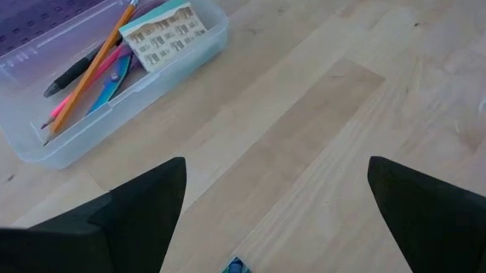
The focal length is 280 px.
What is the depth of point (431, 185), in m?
0.078
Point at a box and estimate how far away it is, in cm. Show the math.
Location: (18, 76)
Opposite edges: (3, 129), (210, 2)
Size in the image = √((210 - 3)² + (129 - 2)²) = 243 px
True size ≈ 21.3 cm
Distance from the camera = focal length × true size / size in the image = 280 × 21.3 / 243 = 24.5 cm
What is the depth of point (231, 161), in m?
0.230
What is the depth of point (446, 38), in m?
0.293
